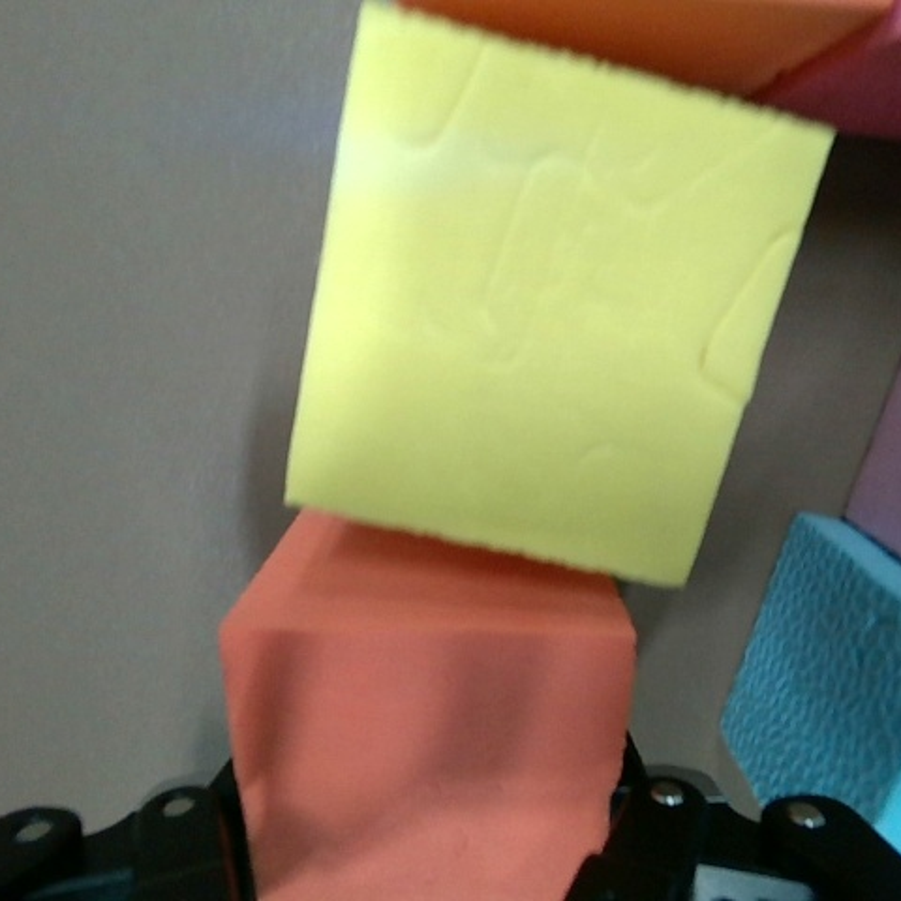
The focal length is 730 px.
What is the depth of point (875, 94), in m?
0.113
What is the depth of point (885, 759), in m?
0.122
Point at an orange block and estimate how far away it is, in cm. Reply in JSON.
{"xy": [427, 693], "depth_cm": 10.8}
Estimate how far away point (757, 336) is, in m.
0.096
